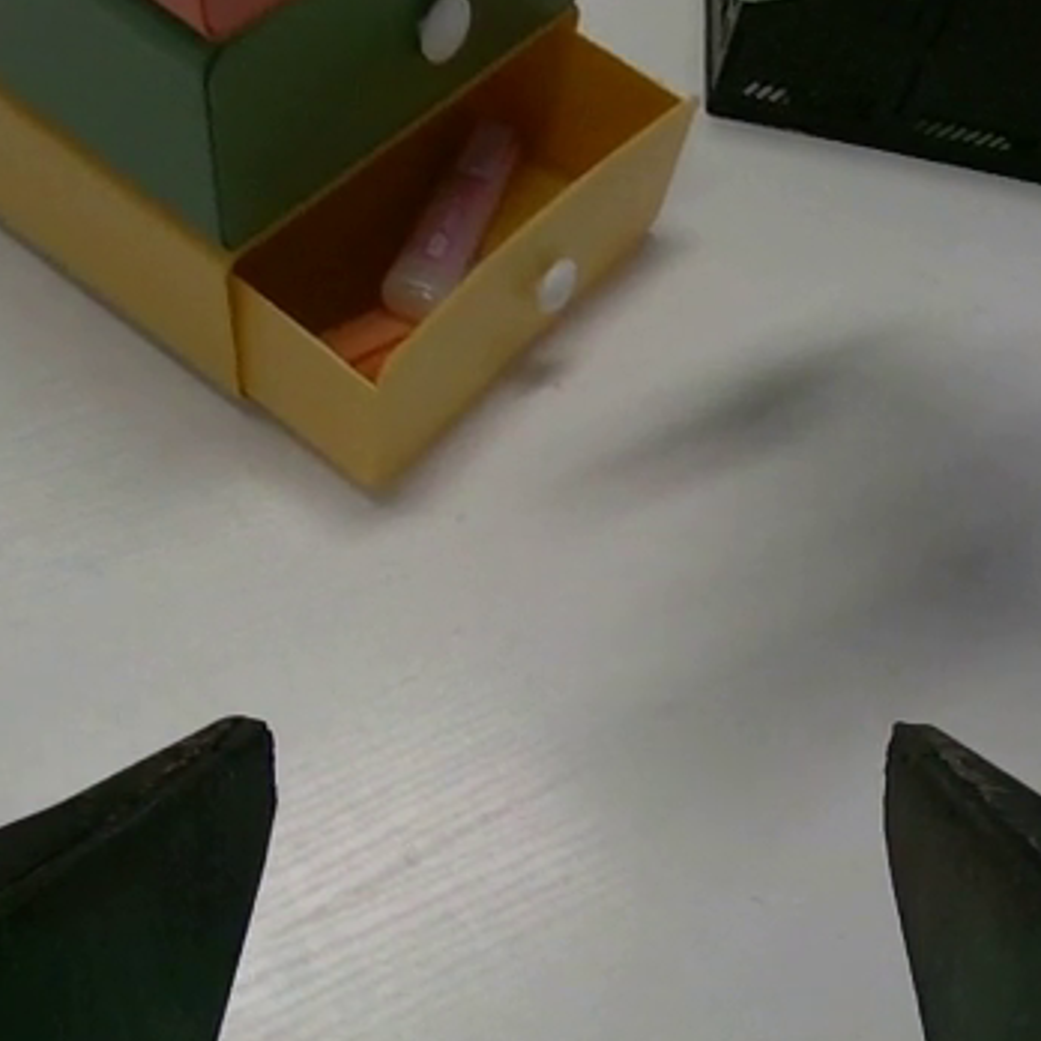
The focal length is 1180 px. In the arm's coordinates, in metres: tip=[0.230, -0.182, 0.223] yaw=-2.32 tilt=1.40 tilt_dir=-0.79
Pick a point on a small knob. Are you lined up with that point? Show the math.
Small knob: at (447, 22)
Spot straight below the gripper: (418, 1037)
Gap right in the image: about -0.027 m (measured parallel to the ground, though from here the point appears right of the landing spot)
Gap up in the image: about 0.276 m
Image right, in the arm's axes = (cos(yaw), sin(yaw)) = (cos(-2.32), sin(-2.32)) = (-0.681, -0.732)
Image up, in the arm's axes = (-sin(yaw), cos(yaw)) = (0.732, -0.681)
Move = gap right * image right + gap up * image up = -0.027 * (-0.681, -0.732) + 0.276 * (0.732, -0.681) = (0.220, -0.168) m
New position = tip + move = (0.230, -0.182) + (0.220, -0.168) = (0.450, -0.350) m
Length of the move = sqrt(0.220^2 + (-0.168)^2) = 0.277 m
Lined up (within 0.02 m)? 0.277 >= 0.02, so no
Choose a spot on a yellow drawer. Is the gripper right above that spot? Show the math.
Yellow drawer: at (249, 312)
Spot straight below the gripper: (418, 1037)
Gap right in the image: about -0.077 m
Gap up in the image: about 0.206 m
Image right, in the arm's axes = (cos(yaw), sin(yaw)) = (cos(-2.32), sin(-2.32)) = (-0.681, -0.732)
Image up, in the arm's axes = (-sin(yaw), cos(yaw)) = (0.732, -0.681)
Move = gap right * image right + gap up * image up = -0.077 * (-0.681, -0.732) + 0.206 * (0.732, -0.681) = (0.203, -0.084) m
New position = tip + move = (0.230, -0.182) + (0.203, -0.084) = (0.433, -0.266) m
Length of the move = sqrt(0.203^2 + (-0.084)^2) = 0.220 m
Lined up (within 0.02 m)? 0.220 >= 0.02, so no
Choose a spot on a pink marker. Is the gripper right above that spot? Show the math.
Pink marker: at (441, 252)
Spot straight below the gripper: (418, 1037)
Gap right in the image: about -0.019 m
Gap up in the image: about 0.262 m
Image right, in the arm's axes = (cos(yaw), sin(yaw)) = (cos(-2.32), sin(-2.32)) = (-0.681, -0.732)
Image up, in the arm's axes = (-sin(yaw), cos(yaw)) = (0.732, -0.681)
Move = gap right * image right + gap up * image up = -0.019 * (-0.681, -0.732) + 0.262 * (0.732, -0.681) = (0.205, -0.165) m
New position = tip + move = (0.230, -0.182) + (0.205, -0.165) = (0.435, -0.347) m
Length of the move = sqrt(0.205^2 + (-0.165)^2) = 0.263 m
Lined up (within 0.02 m)? 0.263 >= 0.02, so no
